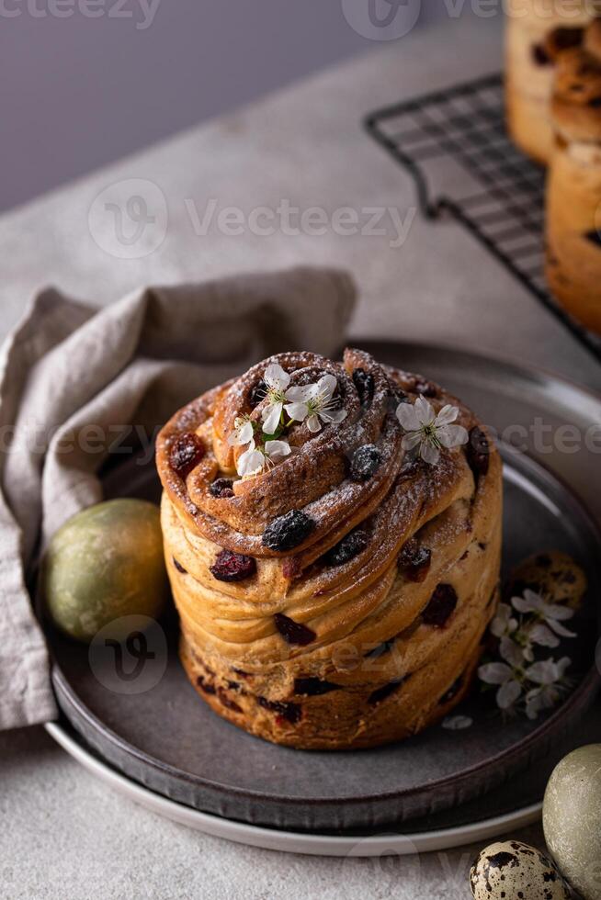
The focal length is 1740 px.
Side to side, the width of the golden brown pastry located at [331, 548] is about 106 millimetres.
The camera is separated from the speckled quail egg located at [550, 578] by 612 millimetres.
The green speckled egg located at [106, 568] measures 45 millimetres across.
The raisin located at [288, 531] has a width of 11 millimetres.
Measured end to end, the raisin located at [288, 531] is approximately 17 millimetres.
